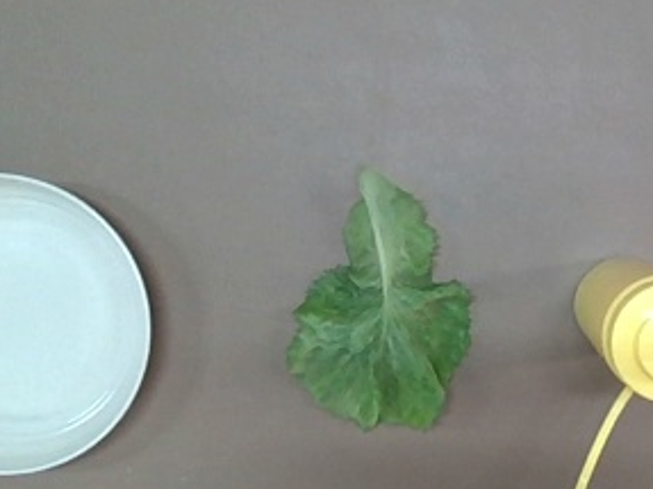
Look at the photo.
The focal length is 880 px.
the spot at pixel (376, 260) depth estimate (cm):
59.3
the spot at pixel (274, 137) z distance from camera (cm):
60.9
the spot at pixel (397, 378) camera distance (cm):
58.9
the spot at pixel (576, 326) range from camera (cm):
58.0
